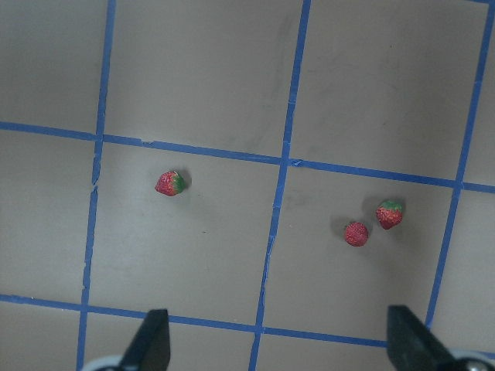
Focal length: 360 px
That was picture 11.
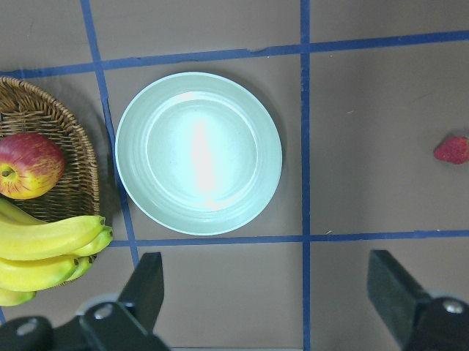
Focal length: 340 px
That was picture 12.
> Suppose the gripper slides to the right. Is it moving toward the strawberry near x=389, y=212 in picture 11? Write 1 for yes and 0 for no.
1
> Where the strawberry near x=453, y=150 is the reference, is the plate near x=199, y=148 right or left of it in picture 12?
Left
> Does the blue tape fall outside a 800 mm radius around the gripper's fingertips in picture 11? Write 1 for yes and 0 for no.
0
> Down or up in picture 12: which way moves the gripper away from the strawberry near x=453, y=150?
Down
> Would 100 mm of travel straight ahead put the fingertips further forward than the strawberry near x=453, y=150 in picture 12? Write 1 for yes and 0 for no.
0
